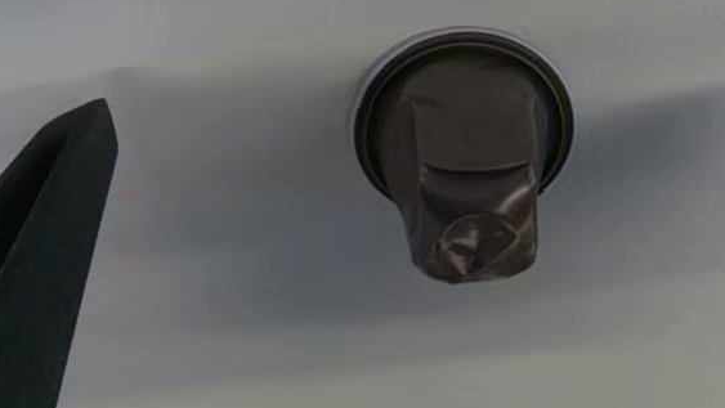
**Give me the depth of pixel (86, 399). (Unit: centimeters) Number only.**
17.6

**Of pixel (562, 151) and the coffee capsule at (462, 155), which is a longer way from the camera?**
pixel (562, 151)

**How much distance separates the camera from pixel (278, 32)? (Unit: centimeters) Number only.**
12.8

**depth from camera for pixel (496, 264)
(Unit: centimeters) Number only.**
11.6

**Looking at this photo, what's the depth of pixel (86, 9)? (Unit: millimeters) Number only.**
127

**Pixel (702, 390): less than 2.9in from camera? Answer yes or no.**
no

